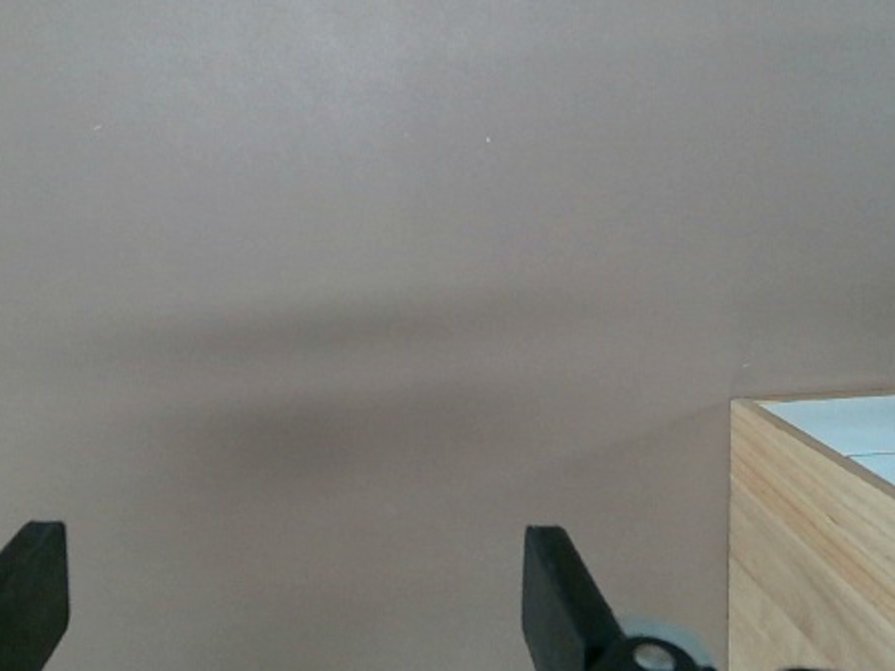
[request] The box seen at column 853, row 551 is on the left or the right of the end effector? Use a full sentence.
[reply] The lateral correction needed for the box is to the right.
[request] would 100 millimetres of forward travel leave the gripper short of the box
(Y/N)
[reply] Y.
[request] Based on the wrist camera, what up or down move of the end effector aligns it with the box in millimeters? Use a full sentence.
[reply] To bring the jaws onto the box vertically in the wrist view, the gripper should travel 136 millimetres down.
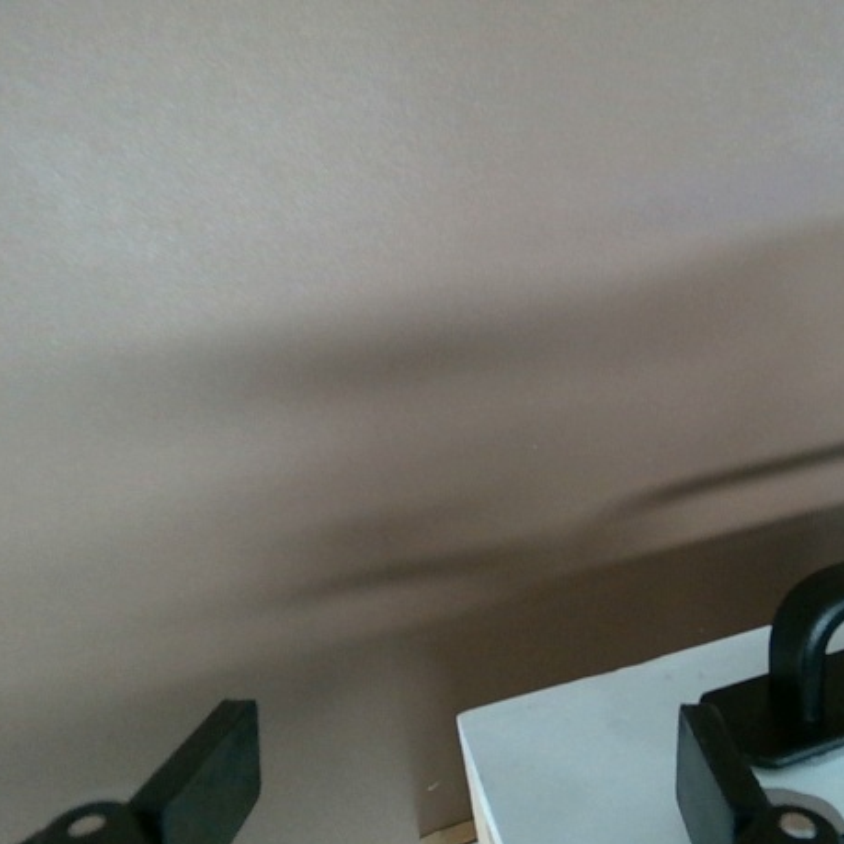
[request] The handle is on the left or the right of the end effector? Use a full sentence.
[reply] The lateral correction needed for the handle is to the right.
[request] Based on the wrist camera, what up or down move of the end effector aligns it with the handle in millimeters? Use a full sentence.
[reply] To bring the jaws onto the handle vertically in the wrist view, the gripper should travel 27 millimetres up.
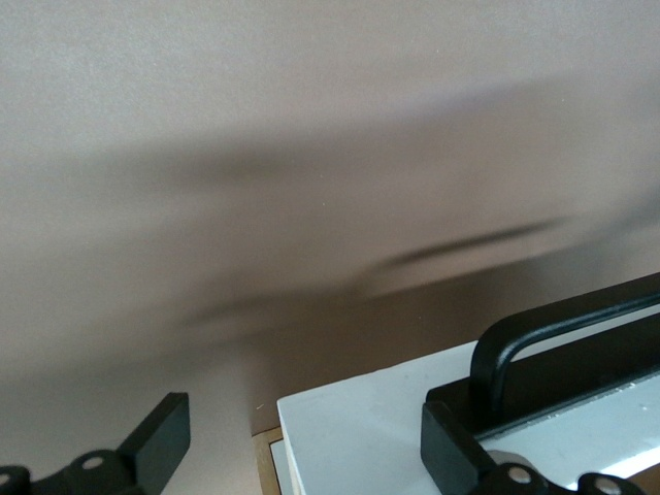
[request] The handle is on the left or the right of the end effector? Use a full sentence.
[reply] The lateral correction needed for the handle is to the right.
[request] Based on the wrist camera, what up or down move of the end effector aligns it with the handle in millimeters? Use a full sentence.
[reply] To bring the jaws onto the handle vertically in the wrist view, the gripper should travel 34 millimetres up.
